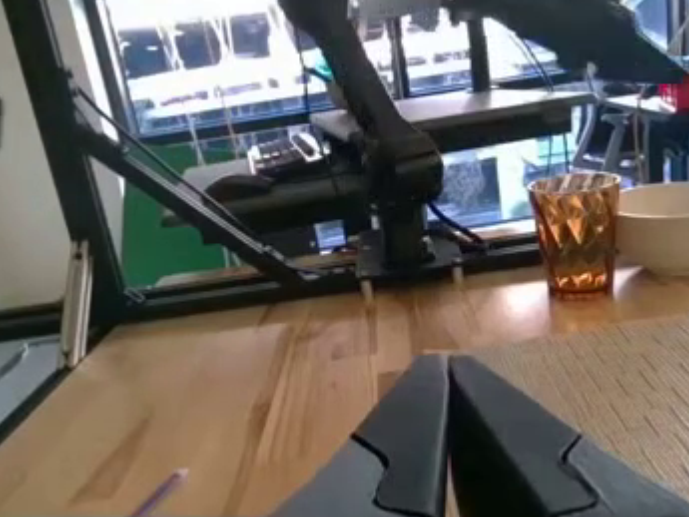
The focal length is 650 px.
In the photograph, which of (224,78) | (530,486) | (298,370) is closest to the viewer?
(530,486)

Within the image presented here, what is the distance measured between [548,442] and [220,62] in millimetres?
3601

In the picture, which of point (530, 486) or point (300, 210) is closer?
point (530, 486)

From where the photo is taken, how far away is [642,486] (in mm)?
61

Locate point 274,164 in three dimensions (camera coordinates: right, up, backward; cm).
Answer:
(-12.7, 17.3, -121.4)

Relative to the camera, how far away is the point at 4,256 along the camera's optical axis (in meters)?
2.985

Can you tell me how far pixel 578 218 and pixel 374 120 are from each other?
248 mm

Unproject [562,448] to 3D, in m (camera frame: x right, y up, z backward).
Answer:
(0.024, -0.021, -0.070)

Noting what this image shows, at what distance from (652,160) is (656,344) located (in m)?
2.462

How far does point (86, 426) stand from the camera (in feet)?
1.826

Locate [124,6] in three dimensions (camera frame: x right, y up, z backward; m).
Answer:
(-1.120, 1.290, -3.411)

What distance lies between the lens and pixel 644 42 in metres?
0.488

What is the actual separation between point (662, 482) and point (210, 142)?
341.7 centimetres

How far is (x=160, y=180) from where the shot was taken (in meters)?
0.752

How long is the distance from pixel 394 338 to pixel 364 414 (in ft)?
0.452

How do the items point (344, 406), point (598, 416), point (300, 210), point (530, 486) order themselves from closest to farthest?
point (530, 486), point (598, 416), point (344, 406), point (300, 210)

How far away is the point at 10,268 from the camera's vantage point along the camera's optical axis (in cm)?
300.2

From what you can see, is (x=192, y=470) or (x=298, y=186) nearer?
(x=192, y=470)

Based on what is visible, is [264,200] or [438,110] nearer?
[264,200]

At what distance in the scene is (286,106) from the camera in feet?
11.468

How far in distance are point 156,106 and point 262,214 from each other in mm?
2720

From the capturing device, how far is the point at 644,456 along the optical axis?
1.269 ft

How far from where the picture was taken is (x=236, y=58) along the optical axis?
135.64 inches
